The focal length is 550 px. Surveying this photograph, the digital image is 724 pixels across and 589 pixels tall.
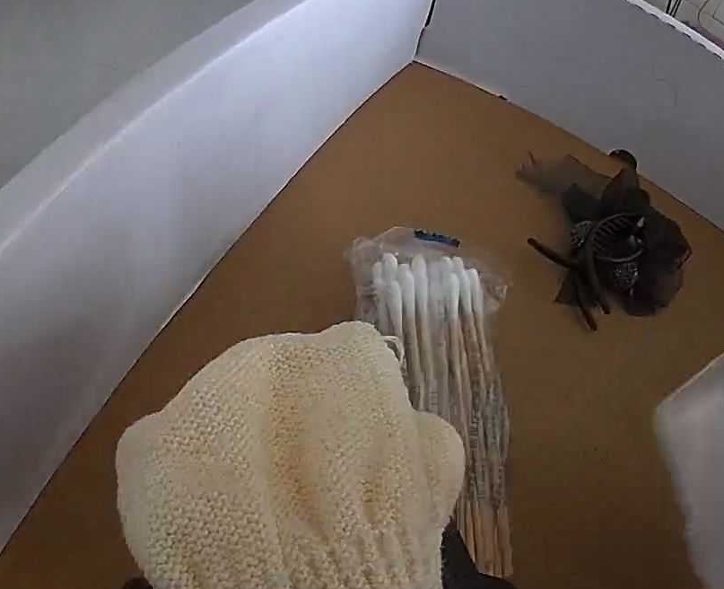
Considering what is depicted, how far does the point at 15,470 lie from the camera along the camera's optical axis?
13.9cm

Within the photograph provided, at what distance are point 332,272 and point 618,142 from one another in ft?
0.685

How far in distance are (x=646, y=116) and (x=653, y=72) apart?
29mm

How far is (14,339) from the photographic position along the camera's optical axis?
0.120 m

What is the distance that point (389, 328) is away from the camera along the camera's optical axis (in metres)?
0.186

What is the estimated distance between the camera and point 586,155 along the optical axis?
31.2cm

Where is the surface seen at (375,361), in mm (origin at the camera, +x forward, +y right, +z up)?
(106, 3, -13)

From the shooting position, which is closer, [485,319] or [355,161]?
[485,319]

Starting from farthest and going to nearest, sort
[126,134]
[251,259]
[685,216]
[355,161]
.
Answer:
[685,216], [355,161], [251,259], [126,134]

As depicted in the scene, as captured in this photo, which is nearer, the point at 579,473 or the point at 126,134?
the point at 126,134

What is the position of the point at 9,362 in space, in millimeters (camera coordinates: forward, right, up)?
(120, -90, -14)

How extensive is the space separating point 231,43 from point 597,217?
18.6 centimetres

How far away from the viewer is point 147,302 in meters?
0.181

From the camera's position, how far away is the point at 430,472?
0.095 metres

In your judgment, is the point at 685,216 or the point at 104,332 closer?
the point at 104,332

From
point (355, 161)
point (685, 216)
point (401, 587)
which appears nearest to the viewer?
point (401, 587)

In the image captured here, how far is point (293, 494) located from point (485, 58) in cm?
30.6

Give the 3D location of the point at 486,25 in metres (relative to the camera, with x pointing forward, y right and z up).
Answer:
(0.299, 0.076, 0.163)

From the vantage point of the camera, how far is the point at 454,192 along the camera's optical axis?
10.60 inches

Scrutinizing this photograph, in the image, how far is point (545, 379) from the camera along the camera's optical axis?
21.8 cm

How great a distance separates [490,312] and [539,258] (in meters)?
0.060

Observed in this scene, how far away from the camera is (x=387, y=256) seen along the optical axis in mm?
201
